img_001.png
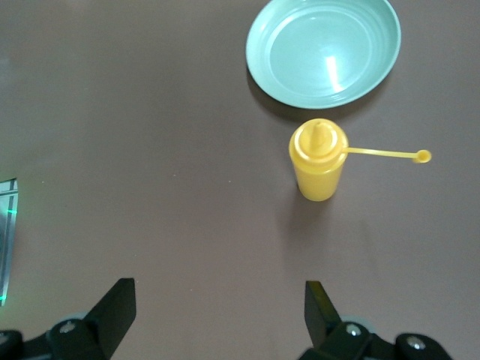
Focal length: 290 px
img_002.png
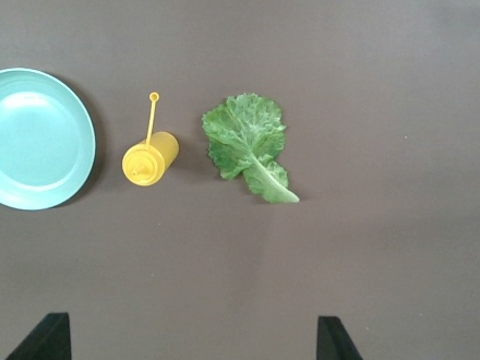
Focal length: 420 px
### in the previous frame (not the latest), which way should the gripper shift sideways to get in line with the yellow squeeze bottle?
right

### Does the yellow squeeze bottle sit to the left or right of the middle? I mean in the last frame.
left

